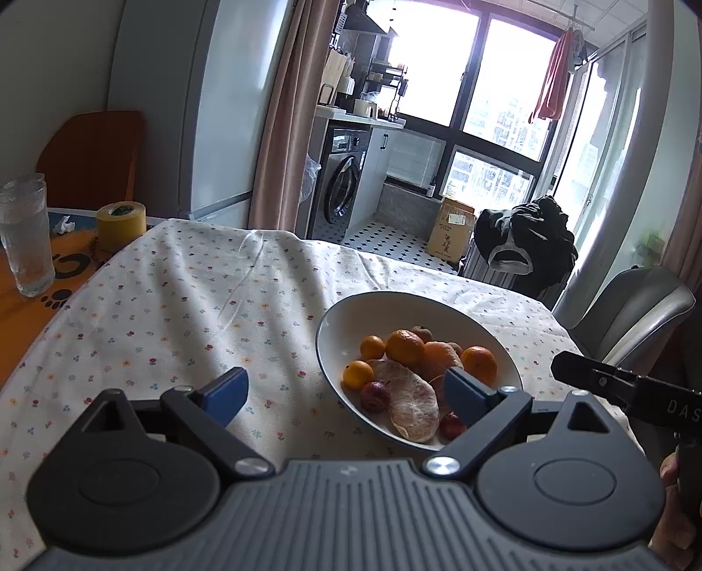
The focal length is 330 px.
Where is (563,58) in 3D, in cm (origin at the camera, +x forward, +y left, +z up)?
(131.2, -136.4, 147.6)

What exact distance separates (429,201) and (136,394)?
262.7 centimetres

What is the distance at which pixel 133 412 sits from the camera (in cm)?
7.3

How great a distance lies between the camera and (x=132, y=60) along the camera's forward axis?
2.273 feet

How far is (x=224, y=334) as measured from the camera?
0.296 metres

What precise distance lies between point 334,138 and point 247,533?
1.686m

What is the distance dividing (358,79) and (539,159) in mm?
1630

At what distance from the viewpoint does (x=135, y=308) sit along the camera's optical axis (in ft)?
0.949

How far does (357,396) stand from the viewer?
26.0 cm

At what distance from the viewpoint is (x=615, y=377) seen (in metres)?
0.128

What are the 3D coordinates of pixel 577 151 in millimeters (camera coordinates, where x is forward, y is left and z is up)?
(1547, -1457, 894)

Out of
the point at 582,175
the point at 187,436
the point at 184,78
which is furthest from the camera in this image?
the point at 582,175

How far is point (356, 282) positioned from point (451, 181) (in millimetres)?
2480

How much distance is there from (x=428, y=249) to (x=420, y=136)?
986mm

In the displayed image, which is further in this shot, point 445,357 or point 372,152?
point 372,152

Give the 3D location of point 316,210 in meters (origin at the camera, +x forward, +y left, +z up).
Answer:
(1.703, 0.165, 0.436)

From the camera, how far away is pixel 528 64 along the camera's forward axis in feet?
5.925

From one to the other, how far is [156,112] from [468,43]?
2461 millimetres

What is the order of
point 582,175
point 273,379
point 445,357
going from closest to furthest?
point 273,379 → point 445,357 → point 582,175

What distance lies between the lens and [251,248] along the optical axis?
455 mm

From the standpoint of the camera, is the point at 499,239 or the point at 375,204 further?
the point at 375,204

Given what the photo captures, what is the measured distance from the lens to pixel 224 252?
43.3 cm

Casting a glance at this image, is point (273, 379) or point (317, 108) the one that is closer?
point (273, 379)
